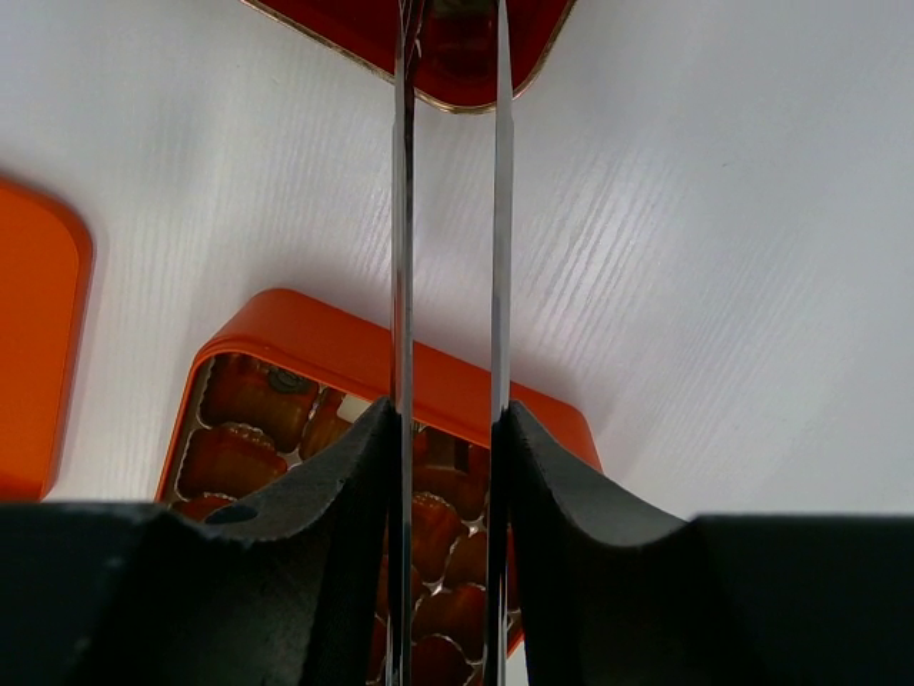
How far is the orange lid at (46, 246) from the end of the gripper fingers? 0.215 m
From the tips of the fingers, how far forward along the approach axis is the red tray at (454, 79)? 0.132 m
